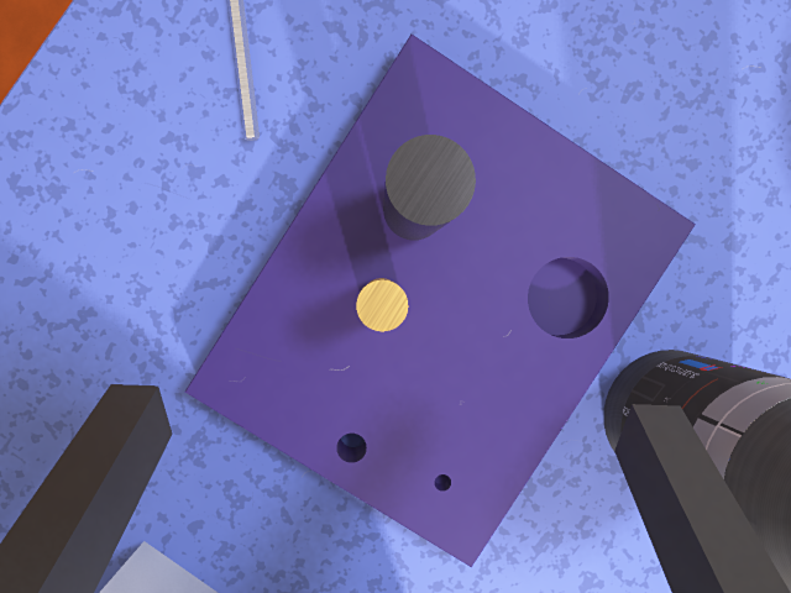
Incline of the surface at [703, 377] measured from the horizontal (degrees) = 90
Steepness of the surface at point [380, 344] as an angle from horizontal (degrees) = 0
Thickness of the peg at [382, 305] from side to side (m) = 0.014
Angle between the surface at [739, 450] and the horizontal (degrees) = 89
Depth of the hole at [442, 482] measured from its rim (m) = 0.006
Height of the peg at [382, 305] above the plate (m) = 0.043
